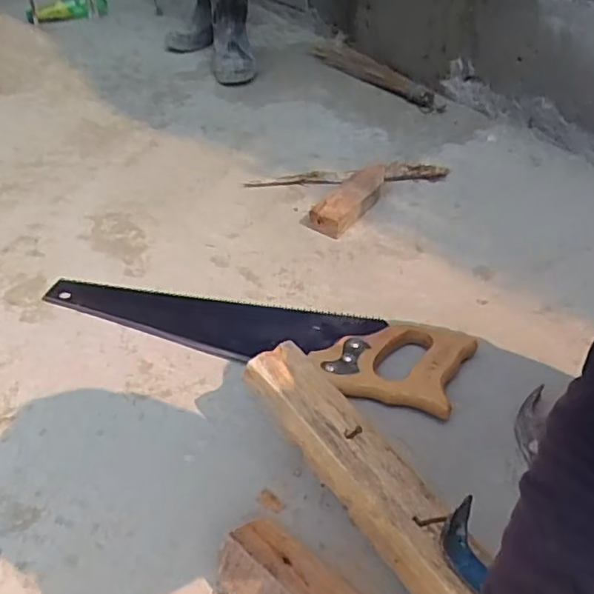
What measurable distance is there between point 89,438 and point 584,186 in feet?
2.990

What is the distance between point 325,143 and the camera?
44.20 inches

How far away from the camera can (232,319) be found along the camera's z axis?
72.4 centimetres

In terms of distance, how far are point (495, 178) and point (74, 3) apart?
1.427m

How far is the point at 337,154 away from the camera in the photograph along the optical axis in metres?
1.098

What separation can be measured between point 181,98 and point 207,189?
429mm

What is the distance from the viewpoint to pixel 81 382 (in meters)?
0.647

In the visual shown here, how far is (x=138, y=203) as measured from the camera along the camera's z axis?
0.920 meters

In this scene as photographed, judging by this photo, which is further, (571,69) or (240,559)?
(571,69)

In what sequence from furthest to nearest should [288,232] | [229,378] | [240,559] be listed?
[288,232]
[229,378]
[240,559]

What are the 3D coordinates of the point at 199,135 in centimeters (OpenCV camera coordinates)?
(-19.5, -32.5, 113.2)

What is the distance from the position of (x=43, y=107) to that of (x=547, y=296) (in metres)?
1.098

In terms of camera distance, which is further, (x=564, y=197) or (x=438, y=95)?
(x=438, y=95)

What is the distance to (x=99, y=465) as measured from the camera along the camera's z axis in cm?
55.8

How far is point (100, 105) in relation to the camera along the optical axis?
1265 millimetres

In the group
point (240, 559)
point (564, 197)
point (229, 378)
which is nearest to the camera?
point (240, 559)

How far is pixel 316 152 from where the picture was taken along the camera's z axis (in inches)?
42.95

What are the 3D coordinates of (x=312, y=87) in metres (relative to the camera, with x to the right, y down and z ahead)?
(0.038, -0.494, 1.333)

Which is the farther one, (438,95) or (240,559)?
(438,95)

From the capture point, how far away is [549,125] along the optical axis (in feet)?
3.639

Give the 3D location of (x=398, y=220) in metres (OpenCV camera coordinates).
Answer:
(0.164, -0.123, 0.909)

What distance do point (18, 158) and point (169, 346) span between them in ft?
1.953

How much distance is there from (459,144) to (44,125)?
0.854 metres
